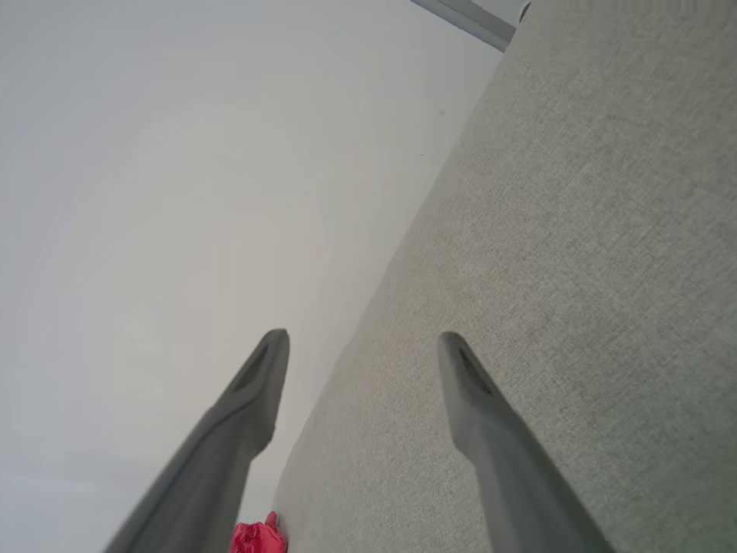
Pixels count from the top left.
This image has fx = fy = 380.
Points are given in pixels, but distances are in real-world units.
(1) how far away is the spot at pixel (288, 33) from the spot at pixel (221, 74)
Answer in a sentence.
Solution: I get 10.1 centimeters.
(2) Depth reading at the spot at pixel (180, 299)? Answer in a sentence.
Solution: The depth is 60.0 centimeters.
(3) does the spot at pixel (288, 33) exceed 20 centimeters in distance from the camera
Solution: yes
